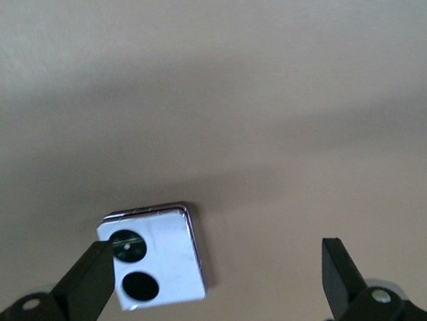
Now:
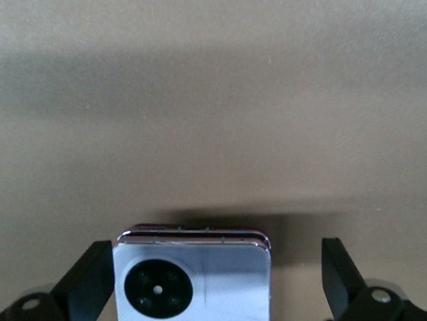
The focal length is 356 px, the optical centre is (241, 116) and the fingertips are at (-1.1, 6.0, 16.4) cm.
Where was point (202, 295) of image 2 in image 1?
[152, 244]
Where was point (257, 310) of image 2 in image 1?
[186, 248]
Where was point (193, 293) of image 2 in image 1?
[147, 244]
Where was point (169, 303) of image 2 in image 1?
[135, 253]
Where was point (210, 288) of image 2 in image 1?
[155, 239]
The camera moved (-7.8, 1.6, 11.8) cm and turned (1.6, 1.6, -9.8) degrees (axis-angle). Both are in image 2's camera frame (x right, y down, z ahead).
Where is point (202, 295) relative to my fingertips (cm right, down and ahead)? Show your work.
Match in image 1: (152, 244)
Lens distortion: small
Corrected for the turn = (152, 244) rotated by (-1.6, -1.6, 9.8) degrees = (119, 238)
Shift in x = 119 - 202 = -83 px
Pixels from centre = 119 - 241 = -122 px
Depth = (focal length * move right - pixels from centre * move ahead) / shift = (356 * (-7.8) - (-122) * 11.8) / (-83) = (-2776.8 - (-1439.6)) / (-83) = -1337.2 / (-83) = 16.1 cm
Right of the camera = (x - centre x) * depth / focal length = (202 - 241) * 16.1 / 356 = -1.8 cm
Down from the camera = (y - centre y) * depth / focal length = (295 - 116) * 16.1 / 356 = 8.1 cm
From the fingertips = (right, down, depth) - fingertips = (-1.8, 8.1, 16.1) - (-1.1, 6.0, 16.4) = (-0.7, 2.1, -0.3) cm
Between the fingers? no
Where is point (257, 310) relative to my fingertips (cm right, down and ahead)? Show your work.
Match in image 1: (186, 248)
Lens distortion: small
Corrected for the turn = (186, 248) rotated by (-1.6, -1.6, 9.8) degrees = (152, 248)
Shift in x = 152 - 257 = -105 px
Pixels from centre = 152 - 241 = -89 px
Depth = (focal length * move right - pixels from centre * move ahead) / shift = (356 * (-7.8) - (-89) * 11.8) / (-105) = (-2776.8 - (-1050.2)) / (-105) = -1726.6 / (-105) = 16.4 cm
Right of the camera = (x - centre x) * depth / focal length = (257 - 241) * 16.4 / 356 = 0.7 cm
Down from the camera = (y - centre y) * depth / focal length = (310 - 116) * 16.4 / 356 = 8.9 cm
From the fingertips = (right, down, depth) - fingertips = (0.7, 8.9, 16.4) - (-1.1, 6.0, 16.4) = (1.8, 2.9, 0.0) cm
Between the fingers? no
